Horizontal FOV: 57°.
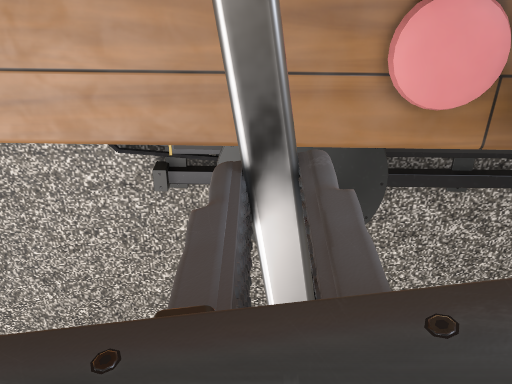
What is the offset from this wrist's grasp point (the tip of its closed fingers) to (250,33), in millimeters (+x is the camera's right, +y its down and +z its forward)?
(-8, -39, -36)

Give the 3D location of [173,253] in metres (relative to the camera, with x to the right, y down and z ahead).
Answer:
(-0.270, 0.201, 1.543)

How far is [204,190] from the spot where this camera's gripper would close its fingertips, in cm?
127.4

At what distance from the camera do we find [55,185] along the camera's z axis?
1.423m

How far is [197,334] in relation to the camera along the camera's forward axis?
7.4 centimetres

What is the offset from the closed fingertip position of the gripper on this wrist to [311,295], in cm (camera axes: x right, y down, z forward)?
(1.4, 4.2, 1.1)

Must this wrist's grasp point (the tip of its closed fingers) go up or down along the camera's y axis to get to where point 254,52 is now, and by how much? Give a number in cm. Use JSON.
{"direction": "up", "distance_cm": 3.5}

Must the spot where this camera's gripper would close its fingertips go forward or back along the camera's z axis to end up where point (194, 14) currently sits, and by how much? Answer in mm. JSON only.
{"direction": "forward", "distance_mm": 211}

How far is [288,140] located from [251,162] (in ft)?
0.044

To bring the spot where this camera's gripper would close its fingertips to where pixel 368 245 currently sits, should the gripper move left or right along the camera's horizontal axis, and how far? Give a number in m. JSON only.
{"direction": "right", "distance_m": 0.019}

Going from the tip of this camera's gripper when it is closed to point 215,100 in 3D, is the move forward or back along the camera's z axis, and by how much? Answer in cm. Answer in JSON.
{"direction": "forward", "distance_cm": 24.6}

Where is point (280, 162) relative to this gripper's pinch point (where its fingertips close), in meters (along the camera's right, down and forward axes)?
(0.001, -0.005, -0.017)

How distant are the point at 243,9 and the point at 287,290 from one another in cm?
9.8

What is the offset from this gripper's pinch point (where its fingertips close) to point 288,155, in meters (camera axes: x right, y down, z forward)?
(0.004, -0.008, -0.018)

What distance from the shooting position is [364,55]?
15.33 inches

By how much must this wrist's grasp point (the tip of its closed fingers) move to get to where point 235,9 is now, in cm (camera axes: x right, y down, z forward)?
(-1.2, -4.5, -3.9)

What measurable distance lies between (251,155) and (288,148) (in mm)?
12

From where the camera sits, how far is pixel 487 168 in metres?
1.383

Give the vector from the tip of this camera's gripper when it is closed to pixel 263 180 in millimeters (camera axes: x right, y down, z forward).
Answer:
(-4, 0, -14)

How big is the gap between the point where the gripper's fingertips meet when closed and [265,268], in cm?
3.1
